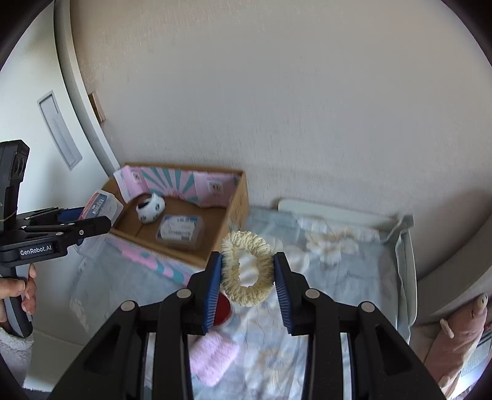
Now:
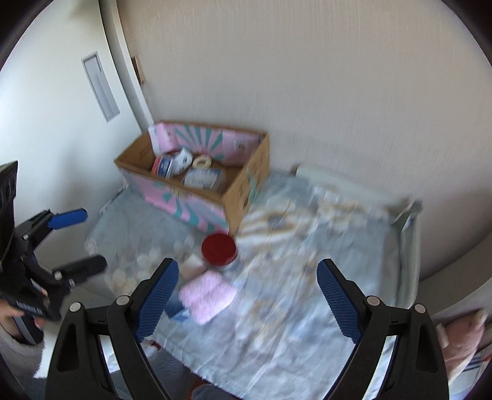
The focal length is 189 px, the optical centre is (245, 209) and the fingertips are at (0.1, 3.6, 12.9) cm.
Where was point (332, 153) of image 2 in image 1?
[314, 182]
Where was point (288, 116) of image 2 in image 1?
[265, 149]
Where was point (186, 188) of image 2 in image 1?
[164, 244]
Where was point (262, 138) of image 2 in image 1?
[238, 178]
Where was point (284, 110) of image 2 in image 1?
[260, 142]
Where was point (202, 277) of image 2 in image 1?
[201, 343]
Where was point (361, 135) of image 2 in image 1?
[346, 160]
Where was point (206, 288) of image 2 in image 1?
[208, 353]
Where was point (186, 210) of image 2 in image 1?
[168, 267]
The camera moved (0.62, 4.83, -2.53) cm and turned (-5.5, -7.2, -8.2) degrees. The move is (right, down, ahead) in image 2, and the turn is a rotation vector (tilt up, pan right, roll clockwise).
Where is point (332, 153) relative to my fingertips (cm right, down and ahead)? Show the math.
Match in image 1: (314, 182)
Lens distortion: too large to triangulate
Depth: about 30.1 cm
Right of the camera: about 15.5 cm
Down from the camera: about -10.0 cm
From the fingertips = (right, down, depth) - fingertips = (15.5, -10.0, 30.1) - (0.1, 3.6, 12.9) = (15.4, -13.6, 17.2) cm
Between the fingers? no
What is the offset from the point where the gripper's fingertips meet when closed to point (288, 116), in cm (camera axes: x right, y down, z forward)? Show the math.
Match in image 1: (265, 149)
Lens distortion: too large to triangulate
Depth: about 29.4 cm
Right of the camera: about 7.5 cm
Down from the camera: about -16.1 cm
From the fingertips = (right, down, depth) - fingertips = (7.5, -16.1, 29.4) - (0.1, 3.6, 12.9) = (7.4, -19.7, 16.5) cm
Between the fingers? no
